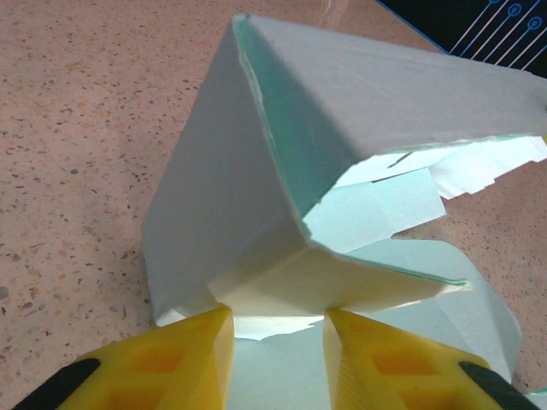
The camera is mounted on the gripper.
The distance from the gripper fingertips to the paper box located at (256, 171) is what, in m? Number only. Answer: 0.051
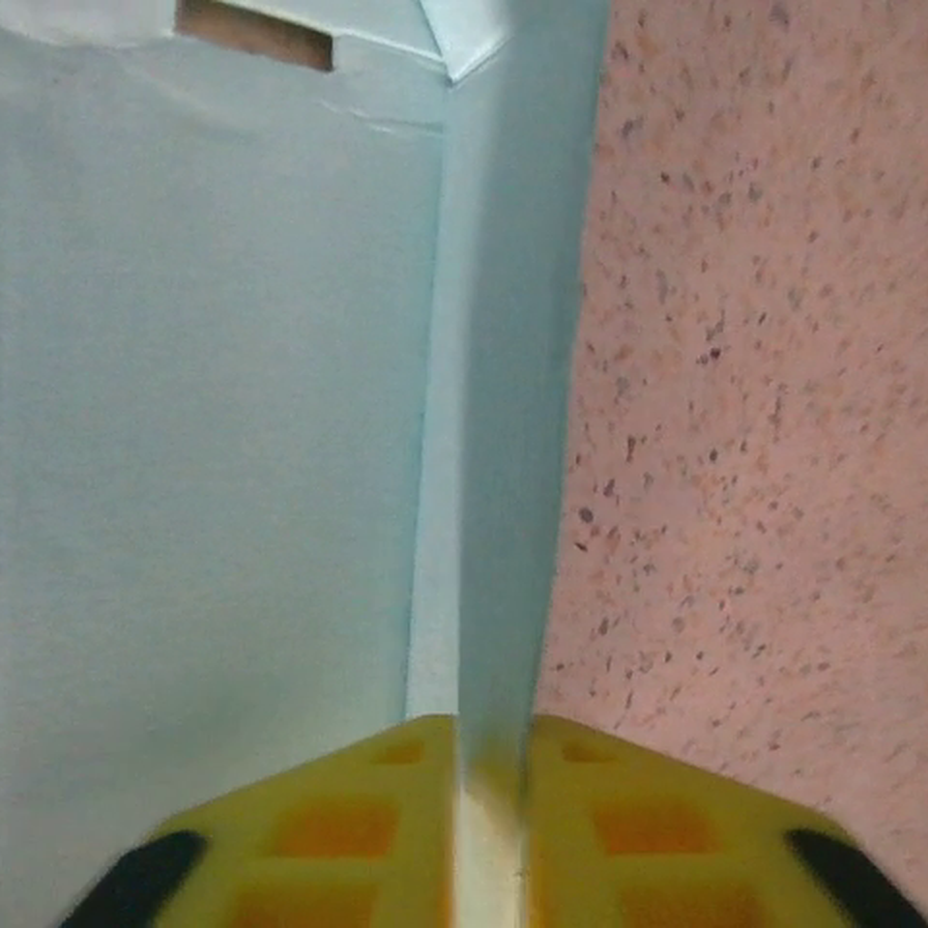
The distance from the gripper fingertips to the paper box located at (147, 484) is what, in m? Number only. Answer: 0.058
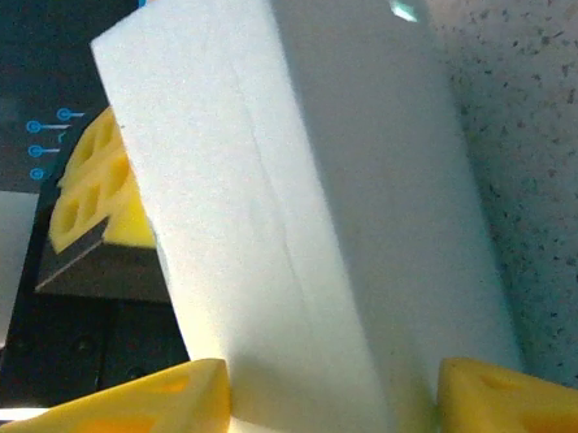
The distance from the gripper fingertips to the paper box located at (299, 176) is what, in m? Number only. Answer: 0.040
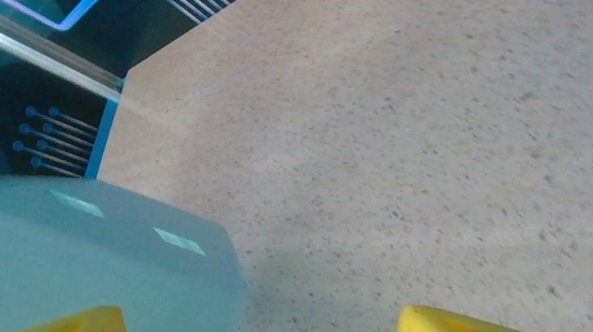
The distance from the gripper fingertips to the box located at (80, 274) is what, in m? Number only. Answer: 0.062
